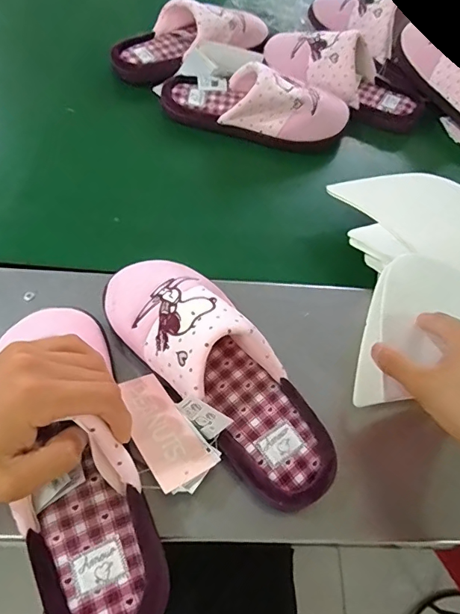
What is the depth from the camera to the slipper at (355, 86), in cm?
63.5
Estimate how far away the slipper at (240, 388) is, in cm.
37.0
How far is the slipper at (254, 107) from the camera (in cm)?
60.1
